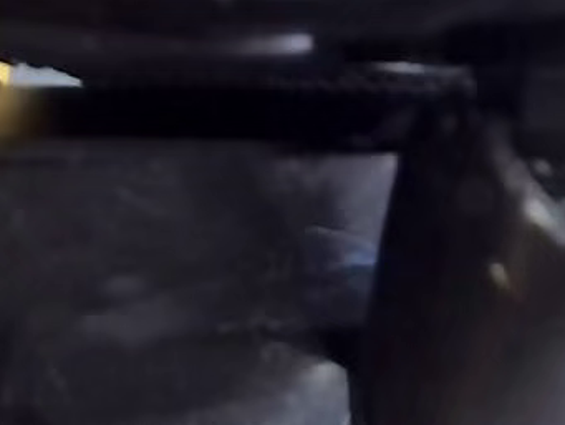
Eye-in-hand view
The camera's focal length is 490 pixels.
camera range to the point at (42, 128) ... 7 cm
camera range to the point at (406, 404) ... 8 cm
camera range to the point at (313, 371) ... 11 cm
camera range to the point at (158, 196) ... 9 cm
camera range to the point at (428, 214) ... 7 cm
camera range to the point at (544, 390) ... 6 cm
